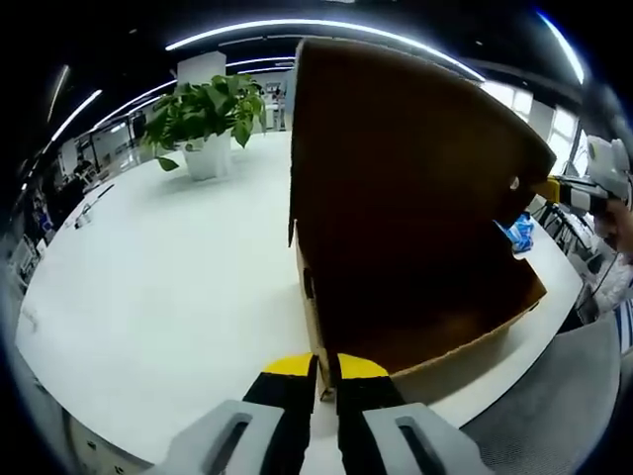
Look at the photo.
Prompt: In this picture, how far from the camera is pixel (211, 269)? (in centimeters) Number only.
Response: 26.5

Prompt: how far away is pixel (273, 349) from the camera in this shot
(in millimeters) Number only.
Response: 197

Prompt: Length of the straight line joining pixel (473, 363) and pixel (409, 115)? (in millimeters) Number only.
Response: 275

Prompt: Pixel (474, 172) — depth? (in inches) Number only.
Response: 7.2

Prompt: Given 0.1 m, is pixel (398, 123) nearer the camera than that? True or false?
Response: False.

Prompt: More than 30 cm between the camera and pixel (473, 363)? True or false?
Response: False.

